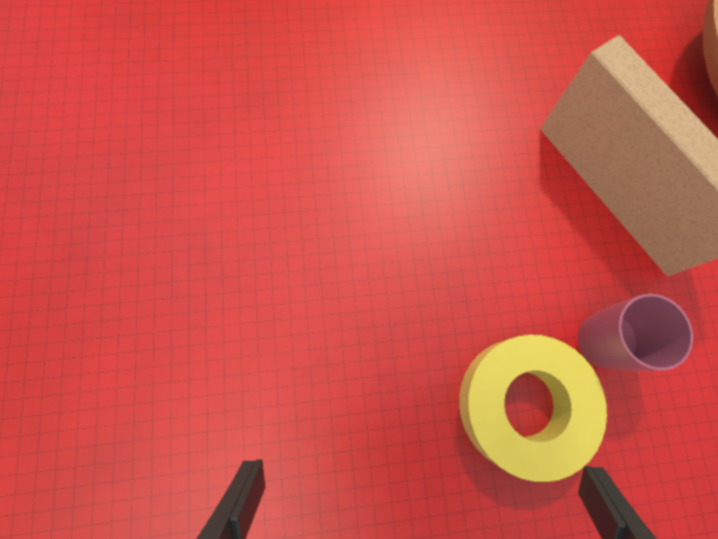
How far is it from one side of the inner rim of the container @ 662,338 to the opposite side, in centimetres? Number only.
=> 3.1
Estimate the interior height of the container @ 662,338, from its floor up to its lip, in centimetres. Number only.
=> 3.5
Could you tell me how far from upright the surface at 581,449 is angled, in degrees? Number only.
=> 90
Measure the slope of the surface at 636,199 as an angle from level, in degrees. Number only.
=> 90
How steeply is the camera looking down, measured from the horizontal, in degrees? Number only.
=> 74
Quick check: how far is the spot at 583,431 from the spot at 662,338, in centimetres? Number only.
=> 5.9
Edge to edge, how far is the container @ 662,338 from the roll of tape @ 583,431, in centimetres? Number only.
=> 0.8
